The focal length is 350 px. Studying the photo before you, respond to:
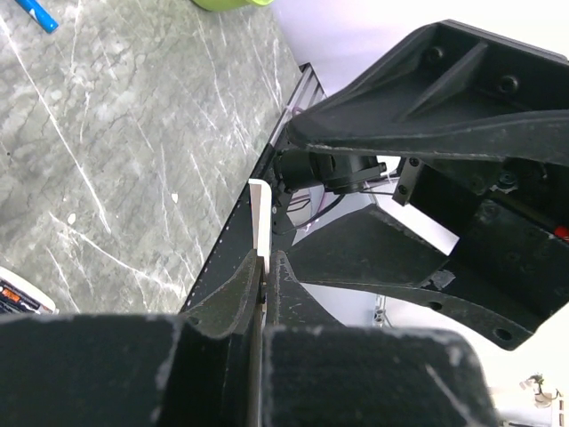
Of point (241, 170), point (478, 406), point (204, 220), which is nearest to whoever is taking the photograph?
point (478, 406)

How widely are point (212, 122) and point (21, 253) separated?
0.835 feet

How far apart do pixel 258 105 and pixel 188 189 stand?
20.8cm

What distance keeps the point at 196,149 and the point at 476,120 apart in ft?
1.090

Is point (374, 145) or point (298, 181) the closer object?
point (374, 145)

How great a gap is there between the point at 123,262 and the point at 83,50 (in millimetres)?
186

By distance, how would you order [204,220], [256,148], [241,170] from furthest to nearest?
[256,148] > [241,170] > [204,220]

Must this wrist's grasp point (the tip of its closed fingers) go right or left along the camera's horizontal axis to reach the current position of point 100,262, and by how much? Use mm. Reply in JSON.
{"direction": "left", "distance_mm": 144}

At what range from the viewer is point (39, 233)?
0.811 feet

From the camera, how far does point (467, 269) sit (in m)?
0.172

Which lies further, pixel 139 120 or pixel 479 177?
pixel 139 120

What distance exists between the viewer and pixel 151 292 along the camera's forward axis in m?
0.318

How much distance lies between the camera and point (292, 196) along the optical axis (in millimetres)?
560

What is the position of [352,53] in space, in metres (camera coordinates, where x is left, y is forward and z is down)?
(-0.133, 0.663, -0.310)

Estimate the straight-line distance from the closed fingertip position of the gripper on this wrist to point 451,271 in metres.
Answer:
0.092

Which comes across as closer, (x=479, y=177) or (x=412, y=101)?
(x=412, y=101)

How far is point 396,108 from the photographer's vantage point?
0.118 metres

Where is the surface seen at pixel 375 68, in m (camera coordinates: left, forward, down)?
(-0.034, 0.126, -0.054)

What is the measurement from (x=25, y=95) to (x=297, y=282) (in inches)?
10.45

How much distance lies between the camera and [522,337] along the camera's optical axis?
0.156 metres

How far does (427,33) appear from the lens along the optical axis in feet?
0.437

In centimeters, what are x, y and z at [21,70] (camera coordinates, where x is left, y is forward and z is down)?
(19.2, 25.3, -10.6)

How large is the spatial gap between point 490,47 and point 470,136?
4.4 centimetres

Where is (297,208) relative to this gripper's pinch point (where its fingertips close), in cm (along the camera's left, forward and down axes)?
(-2.9, 41.8, -2.9)

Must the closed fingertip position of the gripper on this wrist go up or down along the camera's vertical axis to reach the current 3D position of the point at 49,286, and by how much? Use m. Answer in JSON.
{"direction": "down", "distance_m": 0.033}

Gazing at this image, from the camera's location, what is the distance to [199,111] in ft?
1.342

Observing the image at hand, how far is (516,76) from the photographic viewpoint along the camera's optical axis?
12.2 centimetres
